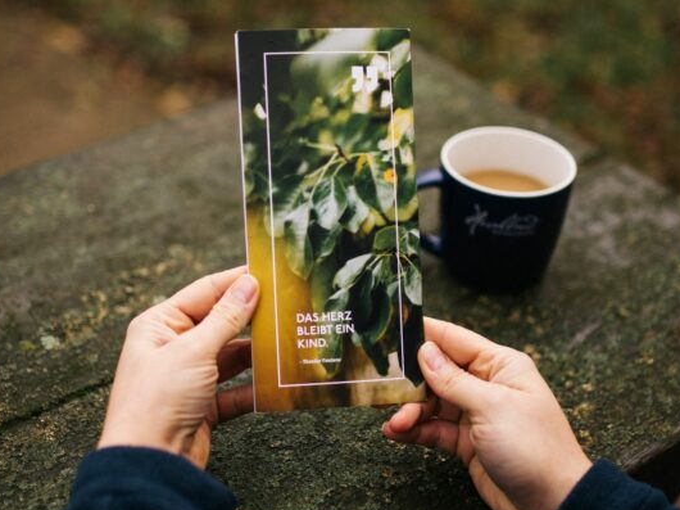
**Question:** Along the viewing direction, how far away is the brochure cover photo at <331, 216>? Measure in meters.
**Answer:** Approximately 0.675 meters.

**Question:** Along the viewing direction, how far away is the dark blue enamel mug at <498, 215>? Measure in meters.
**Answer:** Approximately 0.756 meters.

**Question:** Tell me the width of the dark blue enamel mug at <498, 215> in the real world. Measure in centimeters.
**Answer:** Approximately 9.5 centimeters.

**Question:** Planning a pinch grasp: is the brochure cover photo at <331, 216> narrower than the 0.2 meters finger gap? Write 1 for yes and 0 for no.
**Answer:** 1

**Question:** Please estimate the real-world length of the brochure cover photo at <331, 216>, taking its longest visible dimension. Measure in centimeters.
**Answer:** Approximately 20.4 centimeters.

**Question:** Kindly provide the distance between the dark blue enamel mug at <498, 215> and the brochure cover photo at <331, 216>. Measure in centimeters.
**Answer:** Approximately 13.0 centimeters.

